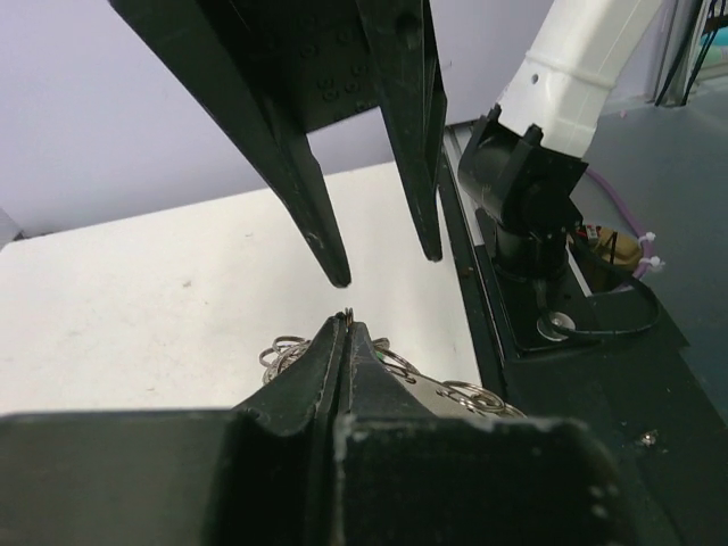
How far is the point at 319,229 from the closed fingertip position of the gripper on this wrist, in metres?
0.039

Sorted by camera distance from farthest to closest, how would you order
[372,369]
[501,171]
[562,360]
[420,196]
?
[562,360] > [501,171] > [420,196] > [372,369]

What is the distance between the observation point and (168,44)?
5.07 inches

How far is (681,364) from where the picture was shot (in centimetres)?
33.2

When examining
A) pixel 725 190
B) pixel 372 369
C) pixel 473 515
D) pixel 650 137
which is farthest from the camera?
pixel 650 137

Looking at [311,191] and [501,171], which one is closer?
[311,191]

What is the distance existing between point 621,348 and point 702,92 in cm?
44.6

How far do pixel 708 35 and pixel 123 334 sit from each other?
77.2 centimetres

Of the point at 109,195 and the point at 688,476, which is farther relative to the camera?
the point at 109,195

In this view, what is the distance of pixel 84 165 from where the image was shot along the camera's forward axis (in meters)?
0.682

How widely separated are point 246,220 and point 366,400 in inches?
22.10

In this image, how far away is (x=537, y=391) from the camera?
1.135ft

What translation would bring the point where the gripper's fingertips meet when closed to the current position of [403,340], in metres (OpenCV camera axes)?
(0.043, 0.040, 0.260)

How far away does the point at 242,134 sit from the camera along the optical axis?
0.488 ft

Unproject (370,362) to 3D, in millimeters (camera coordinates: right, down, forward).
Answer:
(2, 20, 104)

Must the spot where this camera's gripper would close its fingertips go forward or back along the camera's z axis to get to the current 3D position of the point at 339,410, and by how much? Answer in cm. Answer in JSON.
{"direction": "back", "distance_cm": 7.1}

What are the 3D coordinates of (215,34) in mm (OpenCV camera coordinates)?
(-43, -71, 129)

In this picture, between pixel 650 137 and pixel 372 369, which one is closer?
pixel 372 369

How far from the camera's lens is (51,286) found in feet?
1.989

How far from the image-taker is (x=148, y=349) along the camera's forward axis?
18.80 inches

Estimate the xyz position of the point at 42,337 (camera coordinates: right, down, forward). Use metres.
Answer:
(-0.385, 0.071, 0.533)

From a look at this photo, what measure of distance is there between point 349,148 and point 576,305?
41.5 cm

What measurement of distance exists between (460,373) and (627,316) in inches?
5.83

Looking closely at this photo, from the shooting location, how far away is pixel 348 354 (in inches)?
4.33

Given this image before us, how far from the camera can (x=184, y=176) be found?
0.698 meters

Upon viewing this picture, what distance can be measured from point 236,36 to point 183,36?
18mm

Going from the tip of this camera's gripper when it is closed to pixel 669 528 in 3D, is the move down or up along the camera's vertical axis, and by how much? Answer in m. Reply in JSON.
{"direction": "down", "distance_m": 0.133}
